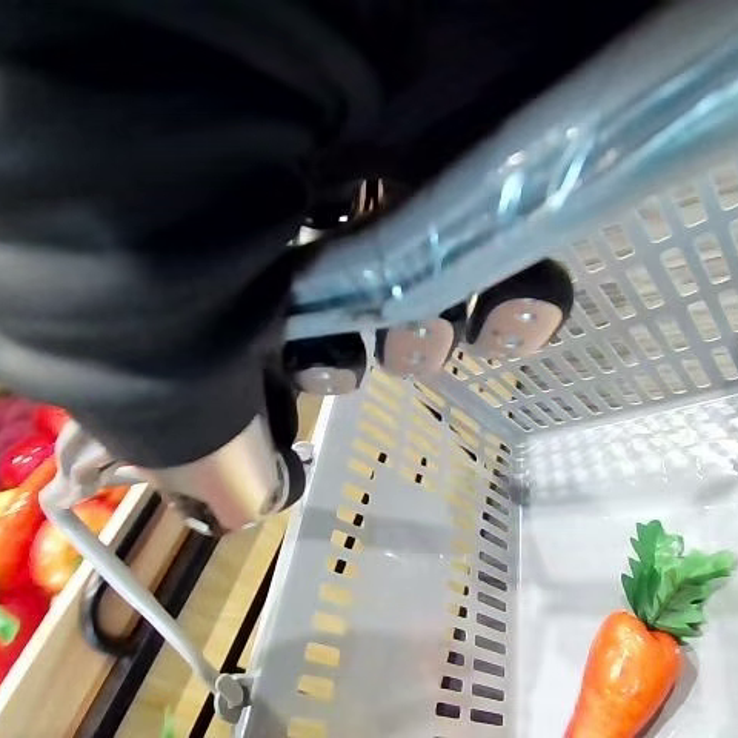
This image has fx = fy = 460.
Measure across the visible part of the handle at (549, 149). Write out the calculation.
Real size ≈ 1.6 cm
Opposite edges: (525, 106), (591, 224)
Apparent size = √((591 − 525)² + (224 − 106)²) = 135 px
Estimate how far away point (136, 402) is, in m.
0.064
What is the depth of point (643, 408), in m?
0.305
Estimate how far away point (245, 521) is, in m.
0.096
